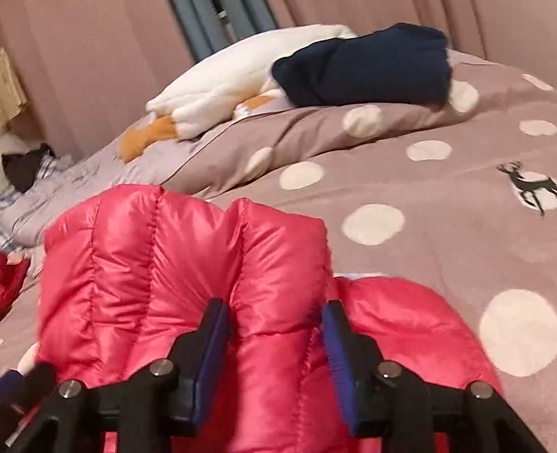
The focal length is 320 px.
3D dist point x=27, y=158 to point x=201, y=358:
153.9 cm
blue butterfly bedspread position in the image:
not in view
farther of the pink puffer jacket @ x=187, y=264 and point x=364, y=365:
the pink puffer jacket @ x=187, y=264
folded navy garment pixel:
x=366, y=67
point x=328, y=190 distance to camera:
37.3 cm
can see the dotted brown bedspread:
yes
